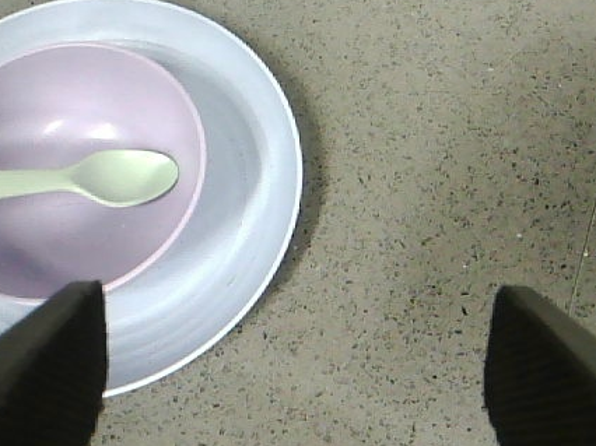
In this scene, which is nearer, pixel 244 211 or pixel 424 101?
pixel 244 211

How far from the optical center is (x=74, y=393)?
105mm

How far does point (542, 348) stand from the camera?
0.100 meters

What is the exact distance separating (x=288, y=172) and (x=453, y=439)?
5.95 inches

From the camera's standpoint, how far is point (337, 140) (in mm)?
395

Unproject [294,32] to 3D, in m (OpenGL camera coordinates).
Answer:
(-0.002, 0.117, -0.421)

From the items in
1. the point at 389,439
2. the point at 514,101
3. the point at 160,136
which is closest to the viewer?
the point at 389,439

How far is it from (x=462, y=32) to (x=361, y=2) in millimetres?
65

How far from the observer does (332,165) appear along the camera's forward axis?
389 mm

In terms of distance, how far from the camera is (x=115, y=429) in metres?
0.344

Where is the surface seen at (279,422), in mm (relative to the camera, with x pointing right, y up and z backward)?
(-9, -95, -343)

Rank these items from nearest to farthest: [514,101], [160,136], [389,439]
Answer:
[389,439]
[160,136]
[514,101]

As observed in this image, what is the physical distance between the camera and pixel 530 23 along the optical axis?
0.421m

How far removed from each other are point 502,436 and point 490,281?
0.839 ft

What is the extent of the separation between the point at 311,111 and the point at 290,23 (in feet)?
0.211

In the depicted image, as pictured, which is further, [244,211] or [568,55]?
[568,55]

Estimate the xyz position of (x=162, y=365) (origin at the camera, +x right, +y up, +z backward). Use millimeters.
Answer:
(-62, -65, -327)

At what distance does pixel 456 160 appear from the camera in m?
0.389

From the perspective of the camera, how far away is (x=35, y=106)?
36.7 cm

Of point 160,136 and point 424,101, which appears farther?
point 424,101

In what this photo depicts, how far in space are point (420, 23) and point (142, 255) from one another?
0.221 meters

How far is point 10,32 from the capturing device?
39.3 centimetres

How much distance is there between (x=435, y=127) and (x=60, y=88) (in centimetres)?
20.7
